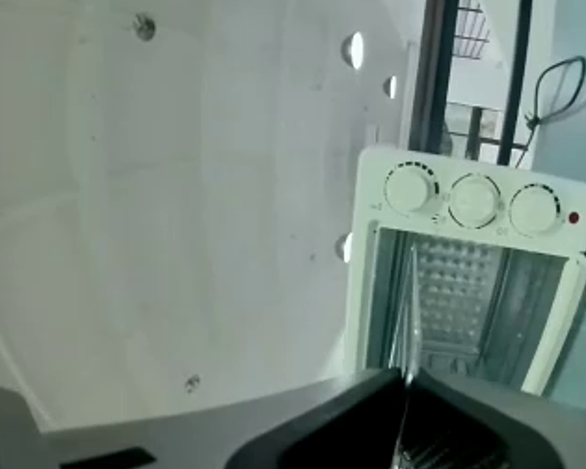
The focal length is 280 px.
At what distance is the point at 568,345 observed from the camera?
0.656 ft

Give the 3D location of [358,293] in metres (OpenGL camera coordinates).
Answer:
(0.068, -0.064, -0.299)

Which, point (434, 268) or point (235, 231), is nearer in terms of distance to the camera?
point (434, 268)

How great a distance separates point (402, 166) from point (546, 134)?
0.356 m

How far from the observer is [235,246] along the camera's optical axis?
154.09 inches

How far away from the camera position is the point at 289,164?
4.384 m

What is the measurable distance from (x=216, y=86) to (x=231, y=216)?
1.560 meters

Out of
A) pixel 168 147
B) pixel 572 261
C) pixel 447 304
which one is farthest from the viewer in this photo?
pixel 168 147

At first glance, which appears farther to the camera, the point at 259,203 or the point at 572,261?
the point at 259,203

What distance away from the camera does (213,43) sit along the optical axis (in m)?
2.959

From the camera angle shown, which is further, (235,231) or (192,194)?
(235,231)

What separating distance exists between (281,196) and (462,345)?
13.305 ft

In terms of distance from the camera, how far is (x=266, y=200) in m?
4.222

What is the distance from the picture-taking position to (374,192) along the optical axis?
264mm

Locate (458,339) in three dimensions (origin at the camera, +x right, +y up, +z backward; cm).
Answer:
(33.0, -22.8, -49.3)

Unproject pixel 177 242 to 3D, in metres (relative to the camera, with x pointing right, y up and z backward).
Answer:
(-1.265, -0.088, -3.236)

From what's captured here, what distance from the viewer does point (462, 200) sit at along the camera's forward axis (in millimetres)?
221

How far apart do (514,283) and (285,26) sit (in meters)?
4.383

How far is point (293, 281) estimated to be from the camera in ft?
16.198

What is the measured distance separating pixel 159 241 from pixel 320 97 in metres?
3.207

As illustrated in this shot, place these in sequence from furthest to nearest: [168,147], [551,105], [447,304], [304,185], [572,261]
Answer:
[304,185] > [168,147] > [447,304] > [551,105] > [572,261]

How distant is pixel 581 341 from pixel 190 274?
356.4 centimetres

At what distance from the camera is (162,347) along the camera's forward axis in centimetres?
311.9
